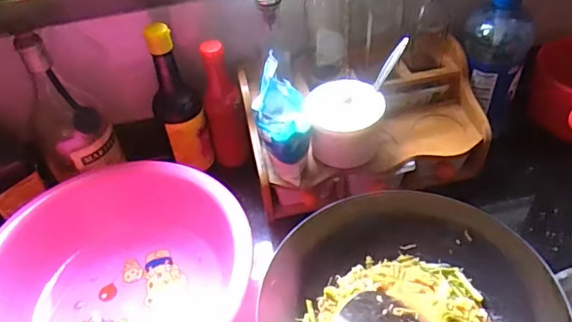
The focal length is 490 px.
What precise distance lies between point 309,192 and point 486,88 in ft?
0.972

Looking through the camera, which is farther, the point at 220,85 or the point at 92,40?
the point at 92,40

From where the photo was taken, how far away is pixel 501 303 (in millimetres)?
531

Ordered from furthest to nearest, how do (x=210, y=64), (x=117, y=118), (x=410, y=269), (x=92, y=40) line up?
(x=117, y=118) > (x=92, y=40) > (x=210, y=64) > (x=410, y=269)

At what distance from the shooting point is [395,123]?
0.700m

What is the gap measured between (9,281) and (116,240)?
13.0 centimetres

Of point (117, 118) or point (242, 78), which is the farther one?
point (117, 118)

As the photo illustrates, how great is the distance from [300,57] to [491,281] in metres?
0.388

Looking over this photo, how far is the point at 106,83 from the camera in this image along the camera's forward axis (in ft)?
2.658

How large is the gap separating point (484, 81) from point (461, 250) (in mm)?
257

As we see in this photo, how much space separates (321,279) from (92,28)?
49.9 centimetres

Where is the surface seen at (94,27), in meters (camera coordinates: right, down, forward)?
(-0.287, -0.199, 0.735)

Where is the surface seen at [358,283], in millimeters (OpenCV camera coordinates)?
(87, 145, 581)

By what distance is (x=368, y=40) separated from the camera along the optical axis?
0.659m

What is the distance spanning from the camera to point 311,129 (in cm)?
60.6

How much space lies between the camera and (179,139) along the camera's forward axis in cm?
70.1

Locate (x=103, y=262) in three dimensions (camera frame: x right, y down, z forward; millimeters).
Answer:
(-240, 133, 645)

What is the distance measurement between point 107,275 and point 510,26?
2.076 ft

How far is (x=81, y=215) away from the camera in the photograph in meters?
0.633

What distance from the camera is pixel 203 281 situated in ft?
2.044

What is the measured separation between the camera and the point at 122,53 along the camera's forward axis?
0.783m

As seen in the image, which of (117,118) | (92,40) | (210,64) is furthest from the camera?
(117,118)

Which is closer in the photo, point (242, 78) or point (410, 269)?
point (410, 269)
